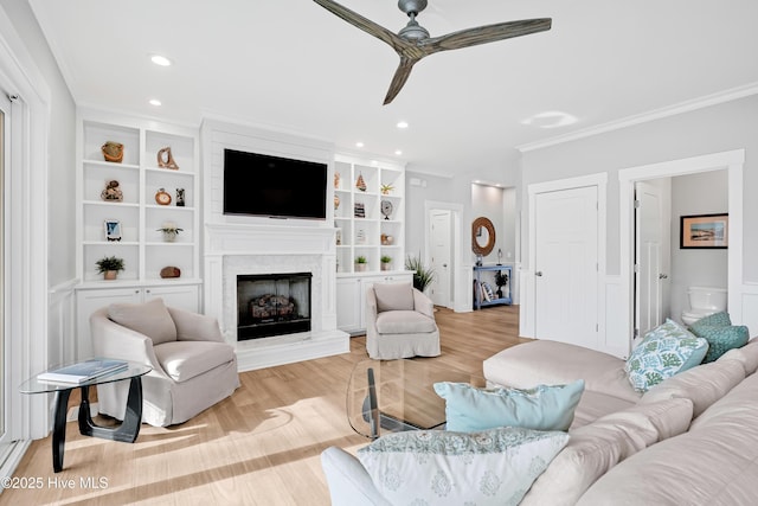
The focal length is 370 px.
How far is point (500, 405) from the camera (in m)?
0.989
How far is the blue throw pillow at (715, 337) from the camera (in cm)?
186.6
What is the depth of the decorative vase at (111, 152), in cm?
376.6
